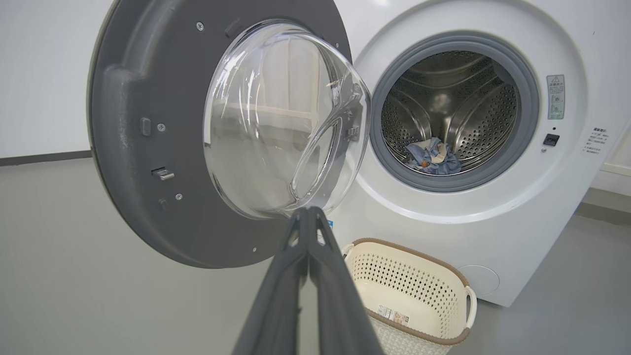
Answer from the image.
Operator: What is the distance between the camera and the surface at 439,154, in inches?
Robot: The surface at 439,154 sits about 24.0 inches away.
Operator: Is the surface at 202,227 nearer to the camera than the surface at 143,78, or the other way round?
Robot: Pretty sure it's the surface at 143,78.
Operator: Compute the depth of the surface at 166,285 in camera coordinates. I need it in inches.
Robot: The camera is 24.6 inches from the surface at 166,285.
